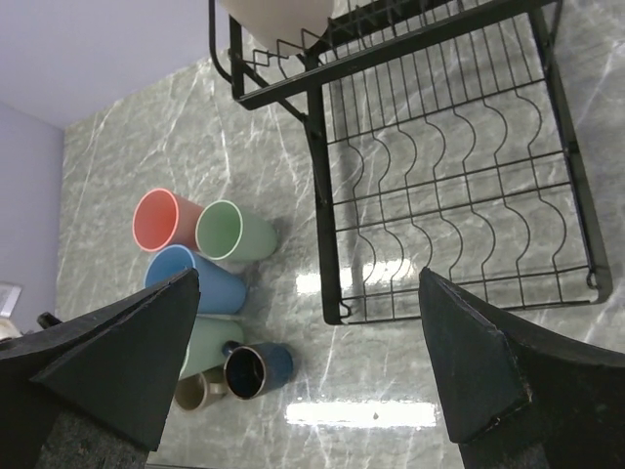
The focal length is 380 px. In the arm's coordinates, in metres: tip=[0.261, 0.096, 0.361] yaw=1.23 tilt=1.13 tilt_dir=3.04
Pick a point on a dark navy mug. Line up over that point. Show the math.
Dark navy mug: pixel (264, 363)
Going straight down, the gripper lands at: (452, 300)
Offset right in the picture ≈ -0.210 m
Offset up in the picture ≈ -0.076 m
Picture right, in the arm's axes = (cos(yaw), sin(yaw)) = (cos(1.23), sin(1.23)) = (0.334, 0.942)
Picture up, in the arm's axes = (-sin(yaw), cos(yaw)) = (-0.942, 0.334)
Move = offset right * picture right + offset up * picture up = -0.210 * (0.334, 0.942) + (-0.076) * (-0.942, 0.334) = (0.001, -0.223) m
New position = tip + move = (0.261, 0.096) + (0.001, -0.223) = (0.262, -0.127) m
Length of the move = sqrt(0.001^2 + (-0.223)^2) = 0.223 m
Lined up before moving (within 0.02 m)? 0.223 >= 0.02, so no
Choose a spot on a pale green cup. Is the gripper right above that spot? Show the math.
Pale green cup: pixel (218, 238)
Going straight down, the gripper lands at: (452, 300)
Offset right in the picture ≈ -0.293 m
Offset up in the picture ≈ 0.084 m
Picture right, in the arm's axes = (cos(yaw), sin(yaw)) = (cos(1.23), sin(1.23)) = (0.334, 0.942)
Picture up, in the arm's axes = (-sin(yaw), cos(yaw)) = (-0.942, 0.334)
Move = offset right * picture right + offset up * picture up = -0.293 * (0.334, 0.942) + 0.084 * (-0.942, 0.334) = (-0.177, -0.248) m
New position = tip + move = (0.261, 0.096) + (-0.177, -0.248) = (0.084, -0.152) m
Length of the move = sqrt((-0.177)^2 + (-0.248)^2) = 0.305 m
Lined up (within 0.02 m)? 0.305 >= 0.02, so no
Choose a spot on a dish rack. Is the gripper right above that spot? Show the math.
Dish rack: pixel (431, 107)
Going straight down, the gripper lands at: (452, 300)
Offset right in the picture ≈ -0.011 m
Offset up in the picture ≈ 0.252 m
Picture right, in the arm's axes = (cos(yaw), sin(yaw)) = (cos(1.23), sin(1.23)) = (0.334, 0.942)
Picture up, in the arm's axes = (-sin(yaw), cos(yaw)) = (-0.942, 0.334)
Move = offset right * picture right + offset up * picture up = -0.011 * (0.334, 0.942) + 0.252 * (-0.942, 0.334) = (-0.241, 0.074) m
New position = tip + move = (0.261, 0.096) + (-0.241, 0.074) = (0.020, 0.170) m
Length of the move = sqrt((-0.241)^2 + 0.074^2) = 0.252 m
Lined up (within 0.02 m)? 0.252 >= 0.02, so no
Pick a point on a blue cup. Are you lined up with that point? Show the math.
Blue cup: pixel (222, 288)
Going straight down, the gripper lands at: (452, 300)
Offset right in the picture ≈ -0.288 m
Offset up in the picture ≈ 0.016 m
Picture right, in the arm's axes = (cos(yaw), sin(yaw)) = (cos(1.23), sin(1.23)) = (0.334, 0.942)
Picture up, in the arm's axes = (-sin(yaw), cos(yaw)) = (-0.942, 0.334)
Move = offset right * picture right + offset up * picture up = -0.288 * (0.334, 0.942) + 0.016 * (-0.942, 0.334) = (-0.111, -0.266) m
New position = tip + move = (0.261, 0.096) + (-0.111, -0.266) = (0.150, -0.170) m
Length of the move = sqrt((-0.111)^2 + (-0.266)^2) = 0.288 m
Lined up (within 0.02 m)? 0.288 >= 0.02, so no
